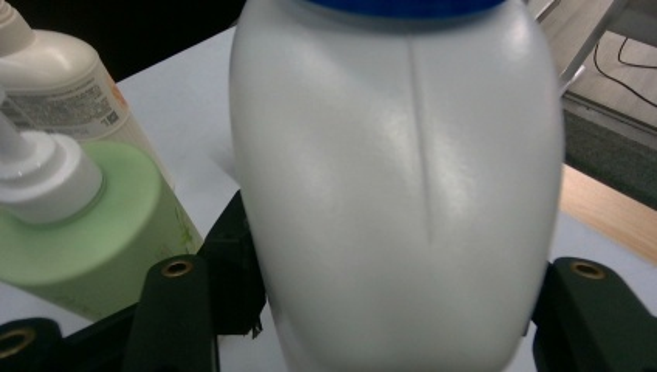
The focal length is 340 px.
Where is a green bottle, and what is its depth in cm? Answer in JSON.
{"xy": [95, 220], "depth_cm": 14.5}
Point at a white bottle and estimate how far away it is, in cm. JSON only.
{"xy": [395, 106], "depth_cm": 6.3}
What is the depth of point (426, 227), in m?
0.061
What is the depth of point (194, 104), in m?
0.461
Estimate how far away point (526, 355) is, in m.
0.283
